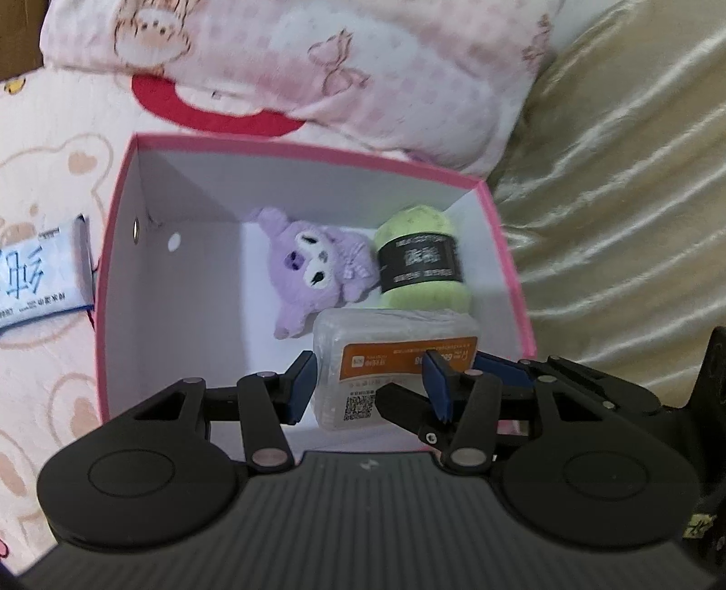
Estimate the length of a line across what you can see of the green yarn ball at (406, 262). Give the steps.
Actual span ≈ 6.9 cm
Opposite edges: (378, 266), (459, 257)
Span in pixels = sqrt((459 - 378)^2 + (266 - 257)^2) = 81 px
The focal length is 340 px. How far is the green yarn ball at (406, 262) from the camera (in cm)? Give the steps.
Depth = focal length * actual span / span in pixels = 340 * 6.9 / 81 = 29.0 cm
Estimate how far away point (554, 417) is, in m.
0.07
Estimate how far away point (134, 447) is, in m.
0.05
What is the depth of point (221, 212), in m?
0.26
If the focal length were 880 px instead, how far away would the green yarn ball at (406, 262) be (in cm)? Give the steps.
Depth = focal length * actual span / span in pixels = 880 * 6.9 / 81 = 75.0 cm
